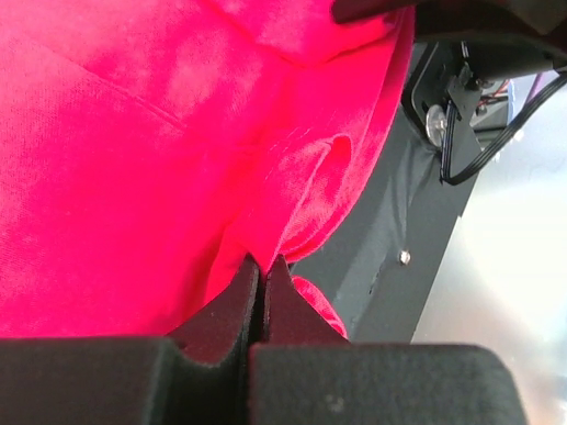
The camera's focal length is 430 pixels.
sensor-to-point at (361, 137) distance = 163 mm
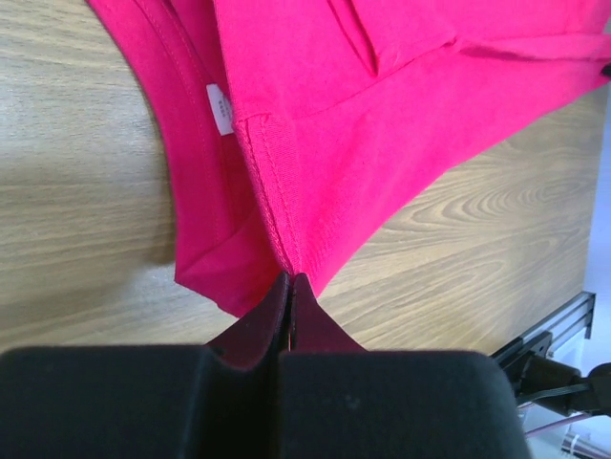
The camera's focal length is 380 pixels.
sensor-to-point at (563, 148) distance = 513 mm
